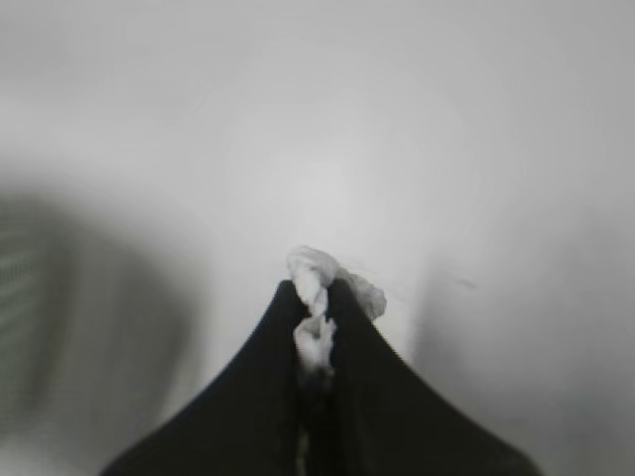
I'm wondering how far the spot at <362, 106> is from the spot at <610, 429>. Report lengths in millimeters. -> approx. 161 millimeters
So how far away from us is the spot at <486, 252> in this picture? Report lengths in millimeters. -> approx. 199 millimeters
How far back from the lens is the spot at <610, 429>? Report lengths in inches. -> approx. 7.3 inches
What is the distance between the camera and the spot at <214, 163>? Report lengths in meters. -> approx. 0.229 meters
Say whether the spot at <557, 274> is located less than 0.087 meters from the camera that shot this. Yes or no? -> no
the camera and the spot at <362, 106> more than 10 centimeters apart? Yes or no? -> yes
